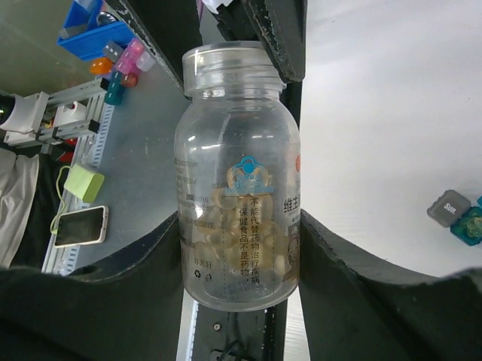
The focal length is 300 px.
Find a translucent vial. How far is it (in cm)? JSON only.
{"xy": [236, 144], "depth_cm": 10.0}
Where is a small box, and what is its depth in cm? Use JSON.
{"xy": [453, 204], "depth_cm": 33.2}
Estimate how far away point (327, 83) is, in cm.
48.0
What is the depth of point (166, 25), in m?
0.12
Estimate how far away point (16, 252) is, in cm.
77.7
